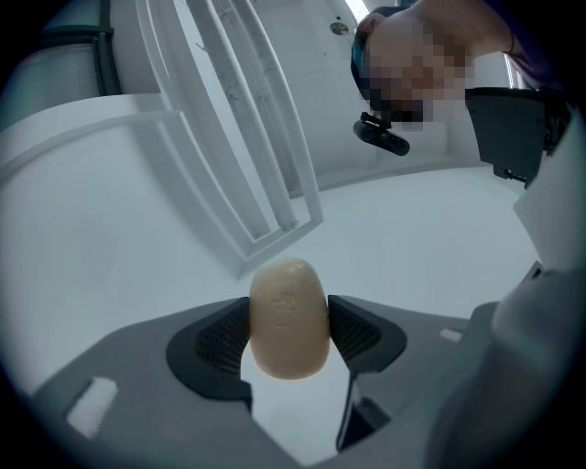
[INFO] depth at the spot at (x=284, y=151): 1776 millimeters.
[INFO] sensor-to-spot at (x=213, y=161) distance: 725 millimeters.
[INFO] the spot at (x=192, y=128) distance from the spot at (x=266, y=123): 1264 millimeters.
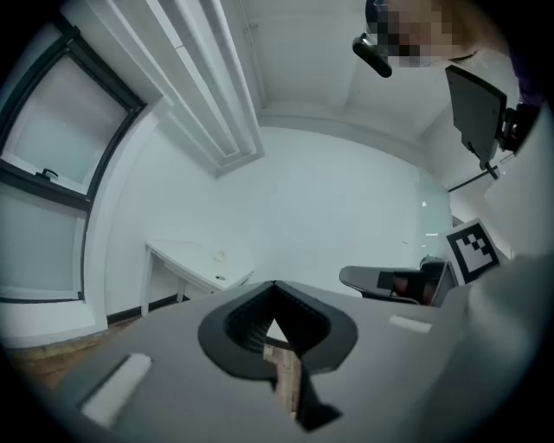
[INFO] depth at the spot at (x=295, y=278): 1157 millimeters.
[INFO] sensor-to-spot at (x=306, y=178) distance: 1369 millimeters.
[INFO] the spot at (x=345, y=154) distance from the spot at (x=352, y=176): 324 millimeters.
